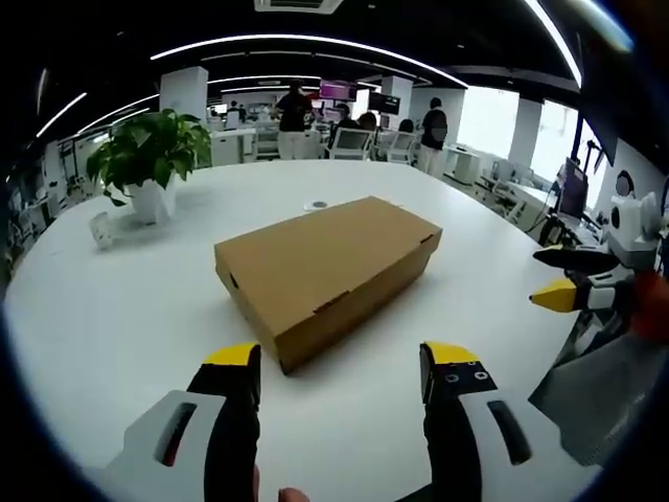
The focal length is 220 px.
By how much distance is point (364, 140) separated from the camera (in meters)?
2.55

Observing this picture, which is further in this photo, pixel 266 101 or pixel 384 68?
pixel 266 101

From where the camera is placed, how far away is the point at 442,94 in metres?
4.63

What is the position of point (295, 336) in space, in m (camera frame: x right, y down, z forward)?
(-0.040, 0.073, 0.175)

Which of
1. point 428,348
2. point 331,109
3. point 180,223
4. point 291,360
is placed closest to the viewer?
point 428,348

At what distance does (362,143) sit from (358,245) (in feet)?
8.79

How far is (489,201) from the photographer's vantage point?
328.9 centimetres

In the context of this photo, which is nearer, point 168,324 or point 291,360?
point 291,360

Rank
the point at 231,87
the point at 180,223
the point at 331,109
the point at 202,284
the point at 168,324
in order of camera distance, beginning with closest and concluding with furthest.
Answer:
the point at 168,324
the point at 202,284
the point at 180,223
the point at 331,109
the point at 231,87

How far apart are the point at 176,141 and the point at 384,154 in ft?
10.18

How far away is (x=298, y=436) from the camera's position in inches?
5.94

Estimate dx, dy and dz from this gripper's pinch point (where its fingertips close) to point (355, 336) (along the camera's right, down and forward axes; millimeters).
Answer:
(19, 58, 137)

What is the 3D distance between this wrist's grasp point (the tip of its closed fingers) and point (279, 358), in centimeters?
9.2

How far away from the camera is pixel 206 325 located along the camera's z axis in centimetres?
24.0

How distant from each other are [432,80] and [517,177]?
3.86m

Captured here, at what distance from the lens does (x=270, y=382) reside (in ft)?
0.65

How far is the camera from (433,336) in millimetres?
266

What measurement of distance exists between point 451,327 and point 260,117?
633.8cm

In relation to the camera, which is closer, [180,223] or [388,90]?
[180,223]

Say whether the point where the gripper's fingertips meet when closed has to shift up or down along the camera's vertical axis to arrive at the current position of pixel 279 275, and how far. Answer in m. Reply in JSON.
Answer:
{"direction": "up", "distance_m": 0.025}

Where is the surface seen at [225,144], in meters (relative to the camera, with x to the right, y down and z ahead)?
(-1.594, -1.424, 2.458)

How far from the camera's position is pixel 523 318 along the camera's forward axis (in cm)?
28.6

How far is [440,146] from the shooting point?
317.0cm

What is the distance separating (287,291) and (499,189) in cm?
406.0

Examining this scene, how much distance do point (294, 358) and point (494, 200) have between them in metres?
4.25

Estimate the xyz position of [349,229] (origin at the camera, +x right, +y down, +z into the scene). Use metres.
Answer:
(0.010, -0.027, 0.297)

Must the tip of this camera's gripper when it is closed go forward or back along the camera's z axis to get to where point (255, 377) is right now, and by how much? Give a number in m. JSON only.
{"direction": "back", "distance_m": 0.039}
